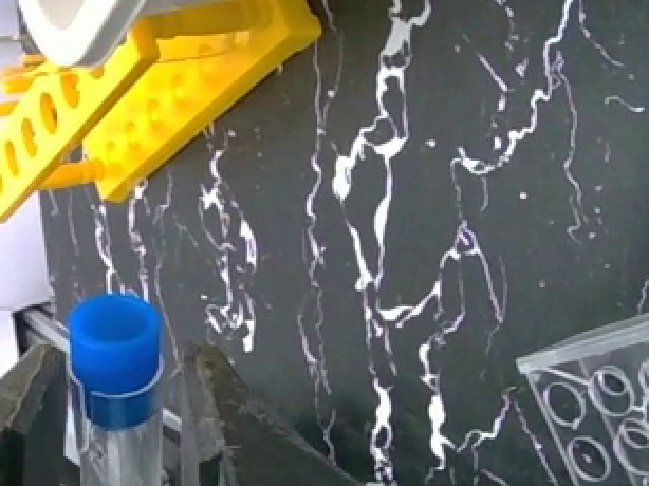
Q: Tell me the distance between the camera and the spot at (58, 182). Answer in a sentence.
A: From the lens, the spot at (58, 182) is about 0.554 metres away.
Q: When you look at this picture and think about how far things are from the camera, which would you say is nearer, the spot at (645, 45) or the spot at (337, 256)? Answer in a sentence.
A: Comparing how far the spot at (645, 45) and the spot at (337, 256) are from the camera, the nearer is the spot at (645, 45).
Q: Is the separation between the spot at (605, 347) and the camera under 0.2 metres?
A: Nope
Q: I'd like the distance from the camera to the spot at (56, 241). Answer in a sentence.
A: In camera coordinates, the spot at (56, 241) has a depth of 0.696 metres.
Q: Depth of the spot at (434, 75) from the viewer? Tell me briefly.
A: The depth at the spot at (434, 75) is 0.370 metres.
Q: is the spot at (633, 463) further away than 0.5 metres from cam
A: Nope
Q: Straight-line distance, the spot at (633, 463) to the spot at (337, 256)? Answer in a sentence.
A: The Euclidean distance from the spot at (633, 463) to the spot at (337, 256) measures 0.159 metres.
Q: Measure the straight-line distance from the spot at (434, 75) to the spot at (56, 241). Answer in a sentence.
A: From the spot at (434, 75) to the spot at (56, 241) it is 0.417 metres.
